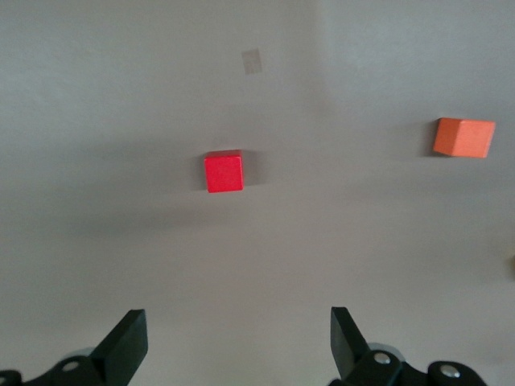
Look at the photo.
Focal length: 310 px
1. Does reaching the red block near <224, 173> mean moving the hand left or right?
Left.
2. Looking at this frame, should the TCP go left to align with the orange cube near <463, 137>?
no
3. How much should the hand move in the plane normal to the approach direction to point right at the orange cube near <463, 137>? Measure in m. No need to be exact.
Go 0.28 metres right and 0.12 metres up.
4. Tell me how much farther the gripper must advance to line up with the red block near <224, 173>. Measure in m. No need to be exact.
0.26 metres or so.
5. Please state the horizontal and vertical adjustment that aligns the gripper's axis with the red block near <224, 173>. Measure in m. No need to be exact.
Move 0.04 metres left and 0.07 metres up.
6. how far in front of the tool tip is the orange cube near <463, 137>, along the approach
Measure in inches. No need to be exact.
Around 10 inches forward.
